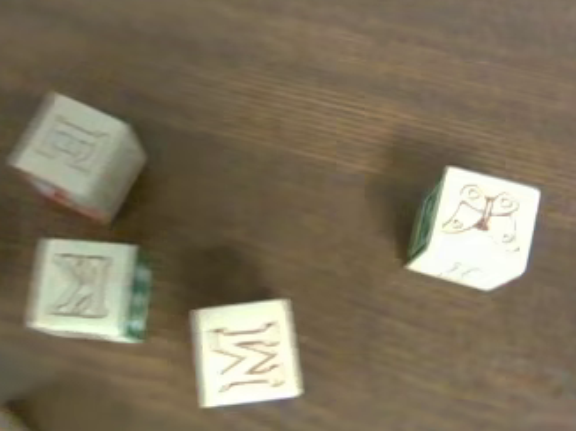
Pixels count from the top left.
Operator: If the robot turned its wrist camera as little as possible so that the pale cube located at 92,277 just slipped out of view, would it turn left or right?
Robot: right
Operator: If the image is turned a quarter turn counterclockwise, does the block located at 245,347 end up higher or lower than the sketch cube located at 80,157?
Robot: higher
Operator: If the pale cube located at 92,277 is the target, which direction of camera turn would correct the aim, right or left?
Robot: left
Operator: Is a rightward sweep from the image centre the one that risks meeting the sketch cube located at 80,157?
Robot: no
